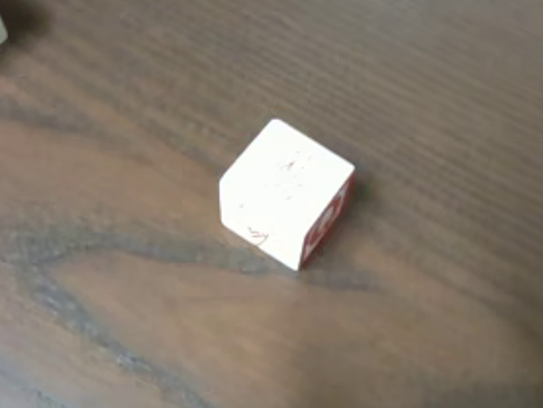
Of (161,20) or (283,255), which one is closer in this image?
(283,255)

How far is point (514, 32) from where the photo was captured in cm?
26.3

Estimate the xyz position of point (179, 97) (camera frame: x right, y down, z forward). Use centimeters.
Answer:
(-3.2, -3.8, 23.9)

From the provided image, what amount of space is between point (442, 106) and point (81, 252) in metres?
0.140

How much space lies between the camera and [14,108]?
0.764 feet

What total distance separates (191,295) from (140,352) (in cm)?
2.3

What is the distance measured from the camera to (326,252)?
212mm

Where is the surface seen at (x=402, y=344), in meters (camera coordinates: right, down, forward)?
(0.042, 0.045, 0.197)

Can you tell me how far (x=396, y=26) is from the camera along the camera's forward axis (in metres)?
0.261

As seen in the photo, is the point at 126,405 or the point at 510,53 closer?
the point at 126,405

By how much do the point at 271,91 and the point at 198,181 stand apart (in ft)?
0.152

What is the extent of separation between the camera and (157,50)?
0.248 meters

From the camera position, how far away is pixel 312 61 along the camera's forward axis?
9.82 inches

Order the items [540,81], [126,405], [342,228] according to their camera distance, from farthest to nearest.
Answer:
[540,81]
[342,228]
[126,405]

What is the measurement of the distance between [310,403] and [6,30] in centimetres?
17.3

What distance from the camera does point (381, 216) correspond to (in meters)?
0.219

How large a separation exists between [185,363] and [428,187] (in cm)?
10.3

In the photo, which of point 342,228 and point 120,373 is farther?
point 342,228

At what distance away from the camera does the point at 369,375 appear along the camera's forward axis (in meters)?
0.193

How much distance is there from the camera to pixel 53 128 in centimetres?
23.0

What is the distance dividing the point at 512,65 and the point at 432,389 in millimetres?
141

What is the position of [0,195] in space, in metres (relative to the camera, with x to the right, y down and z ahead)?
(-0.085, -0.002, 0.217)

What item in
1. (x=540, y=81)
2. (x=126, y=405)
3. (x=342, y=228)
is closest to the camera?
(x=126, y=405)
